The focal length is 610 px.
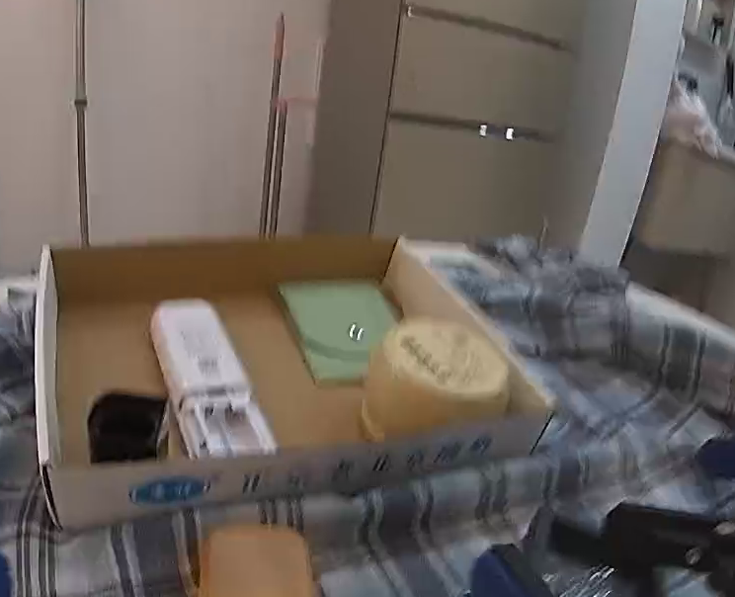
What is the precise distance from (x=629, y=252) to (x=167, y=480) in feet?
7.844

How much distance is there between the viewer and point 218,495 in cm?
22.3

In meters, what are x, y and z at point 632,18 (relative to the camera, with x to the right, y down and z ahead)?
(0.802, -0.819, 1.518)

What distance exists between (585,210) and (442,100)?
690mm

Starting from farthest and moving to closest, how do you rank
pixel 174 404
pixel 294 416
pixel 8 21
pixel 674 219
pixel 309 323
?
1. pixel 674 219
2. pixel 8 21
3. pixel 309 323
4. pixel 294 416
5. pixel 174 404

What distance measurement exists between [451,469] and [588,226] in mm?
1702

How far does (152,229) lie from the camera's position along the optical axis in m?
1.682

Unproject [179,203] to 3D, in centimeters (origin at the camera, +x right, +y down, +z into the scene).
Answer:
(-53.2, -28.4, 168.1)

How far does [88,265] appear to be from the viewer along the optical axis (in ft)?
1.104

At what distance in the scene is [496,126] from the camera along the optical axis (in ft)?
4.724

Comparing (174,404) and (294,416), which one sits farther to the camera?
(294,416)

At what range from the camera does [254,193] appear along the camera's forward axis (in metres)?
1.765

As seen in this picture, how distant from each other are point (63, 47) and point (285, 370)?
1.438 metres

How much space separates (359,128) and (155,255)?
120.8cm

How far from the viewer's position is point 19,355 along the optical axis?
0.282 meters

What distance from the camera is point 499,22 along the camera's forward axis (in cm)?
130.4

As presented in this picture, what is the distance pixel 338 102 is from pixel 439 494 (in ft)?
4.833

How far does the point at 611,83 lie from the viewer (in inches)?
64.56

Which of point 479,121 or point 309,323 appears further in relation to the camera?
point 479,121

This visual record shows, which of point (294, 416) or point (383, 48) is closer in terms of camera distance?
point (294, 416)

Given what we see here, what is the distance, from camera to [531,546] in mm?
234

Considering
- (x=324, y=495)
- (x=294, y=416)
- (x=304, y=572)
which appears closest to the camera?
(x=304, y=572)

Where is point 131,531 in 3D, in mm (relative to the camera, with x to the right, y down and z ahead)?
(-88, 88, 206)
